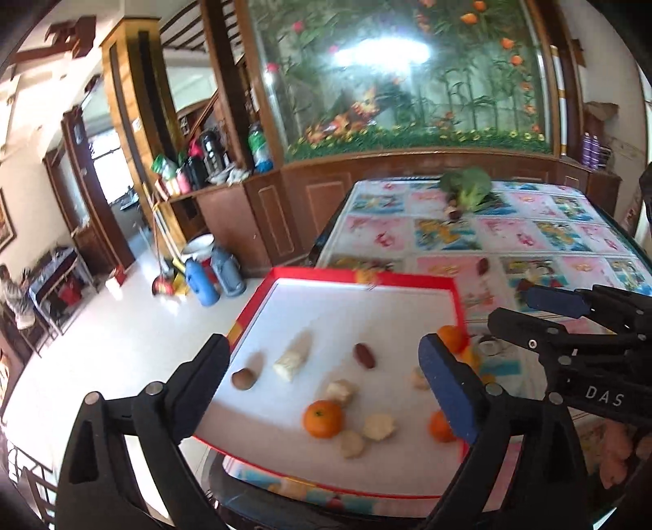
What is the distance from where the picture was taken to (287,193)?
4.945 ft

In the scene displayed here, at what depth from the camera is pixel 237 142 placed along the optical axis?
1350mm

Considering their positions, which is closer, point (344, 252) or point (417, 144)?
point (344, 252)

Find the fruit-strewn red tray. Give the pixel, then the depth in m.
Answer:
(366,279), 0.330 m

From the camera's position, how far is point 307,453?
6.87 inches

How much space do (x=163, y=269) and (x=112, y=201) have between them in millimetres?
2885

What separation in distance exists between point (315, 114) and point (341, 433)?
1.479m

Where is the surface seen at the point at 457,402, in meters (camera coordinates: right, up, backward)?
(0.044, -0.044, -0.066)

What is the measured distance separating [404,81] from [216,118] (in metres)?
1.324

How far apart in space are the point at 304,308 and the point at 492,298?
0.845 feet

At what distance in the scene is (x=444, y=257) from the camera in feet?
1.233

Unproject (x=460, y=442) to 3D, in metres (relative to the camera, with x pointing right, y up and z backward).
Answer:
(0.119, -0.150, -0.154)

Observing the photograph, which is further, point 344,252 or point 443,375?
point 344,252

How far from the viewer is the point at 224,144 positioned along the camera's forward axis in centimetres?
154.9

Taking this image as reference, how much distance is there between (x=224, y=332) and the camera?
1408 millimetres

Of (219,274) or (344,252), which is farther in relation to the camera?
(219,274)

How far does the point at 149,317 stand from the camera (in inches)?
66.05

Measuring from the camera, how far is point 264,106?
121.2 centimetres
